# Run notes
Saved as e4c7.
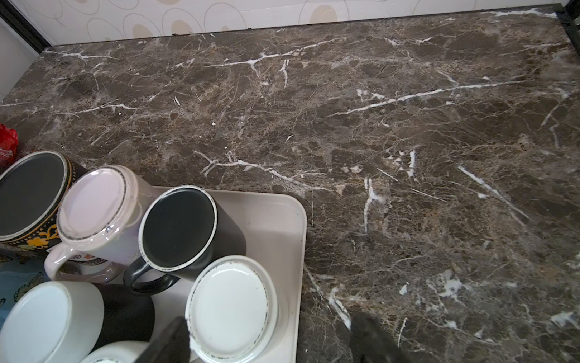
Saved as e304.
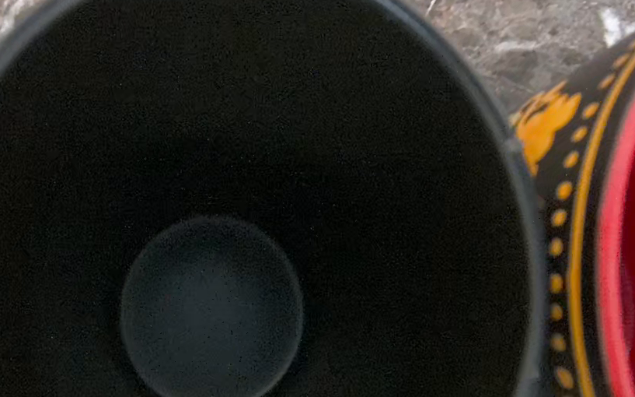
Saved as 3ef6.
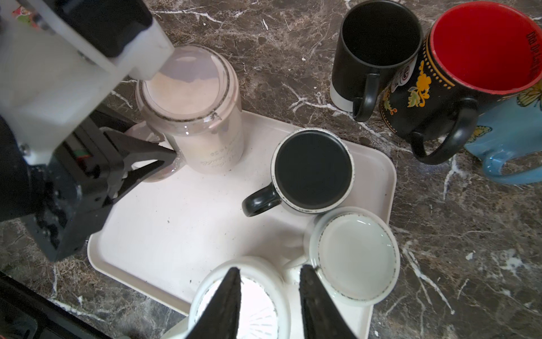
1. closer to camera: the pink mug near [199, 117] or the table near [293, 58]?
The pink mug.
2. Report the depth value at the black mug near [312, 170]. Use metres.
0.181 metres.
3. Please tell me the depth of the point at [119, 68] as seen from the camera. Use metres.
0.095 metres.
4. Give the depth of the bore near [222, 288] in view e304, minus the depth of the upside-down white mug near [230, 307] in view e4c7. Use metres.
-0.044 metres.
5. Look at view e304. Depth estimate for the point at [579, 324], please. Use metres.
0.077 metres.
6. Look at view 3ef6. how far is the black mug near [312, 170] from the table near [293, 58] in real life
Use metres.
0.235 metres.
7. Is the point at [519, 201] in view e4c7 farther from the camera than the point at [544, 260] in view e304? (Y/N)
Y.
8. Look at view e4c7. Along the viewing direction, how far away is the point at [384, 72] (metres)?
0.415 metres.
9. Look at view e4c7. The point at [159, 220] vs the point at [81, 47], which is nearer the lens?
The point at [159, 220].
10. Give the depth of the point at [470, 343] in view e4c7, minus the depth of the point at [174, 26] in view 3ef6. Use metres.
-0.133 metres.
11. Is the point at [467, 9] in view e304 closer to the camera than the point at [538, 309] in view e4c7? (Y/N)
Y.
